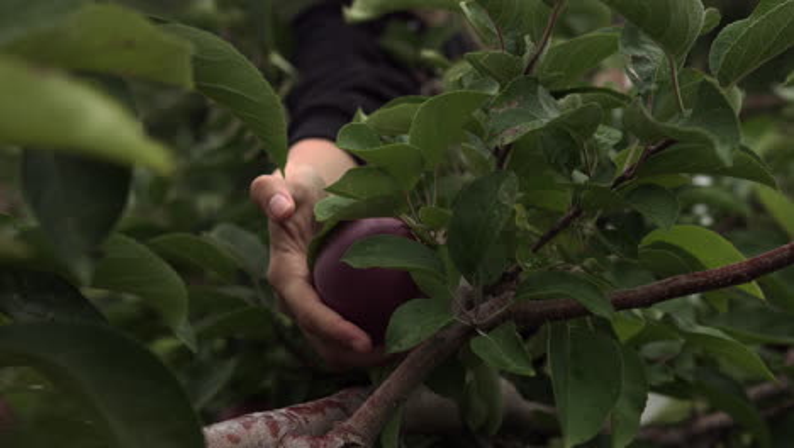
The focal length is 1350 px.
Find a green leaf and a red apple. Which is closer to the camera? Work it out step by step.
Green leaf: at (238, 89), depth: about 64.2 cm
Red apple: at (362, 284), depth: about 77.2 cm
Depths: 64.2 < 77.2
Answer: green leaf
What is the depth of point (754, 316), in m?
0.914
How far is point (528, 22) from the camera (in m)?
0.712
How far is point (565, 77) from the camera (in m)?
0.737
